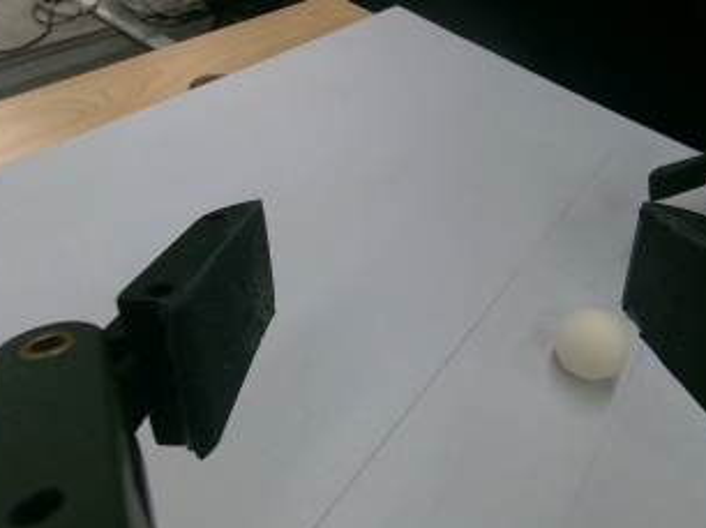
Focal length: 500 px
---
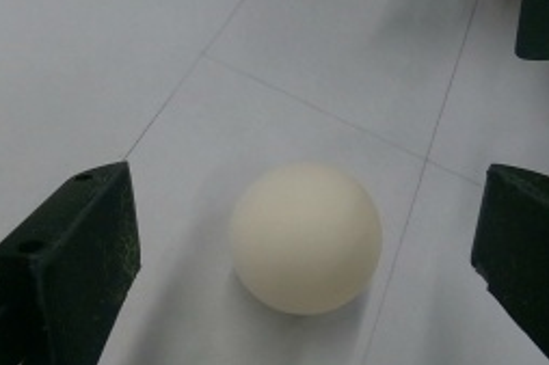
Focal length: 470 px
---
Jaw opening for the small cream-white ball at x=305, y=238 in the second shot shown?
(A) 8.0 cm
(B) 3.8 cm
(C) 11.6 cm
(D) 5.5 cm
(B) 3.8 cm
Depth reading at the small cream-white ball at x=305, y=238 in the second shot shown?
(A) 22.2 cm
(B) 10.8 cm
(B) 10.8 cm
